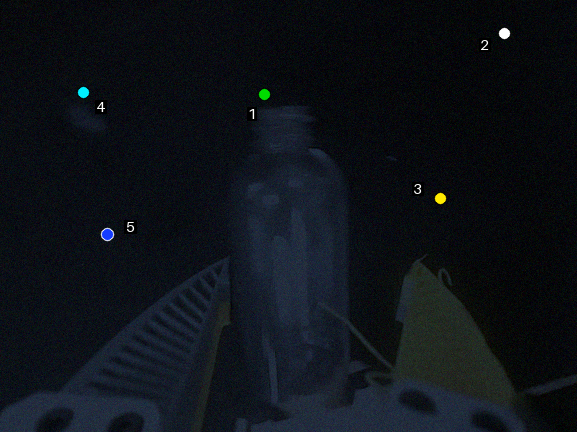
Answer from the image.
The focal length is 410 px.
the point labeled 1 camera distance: 7 in
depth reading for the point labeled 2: 6 in
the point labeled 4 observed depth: 7 in
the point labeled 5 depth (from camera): 7 in
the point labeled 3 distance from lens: 7 in
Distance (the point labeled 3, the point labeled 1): 3 in
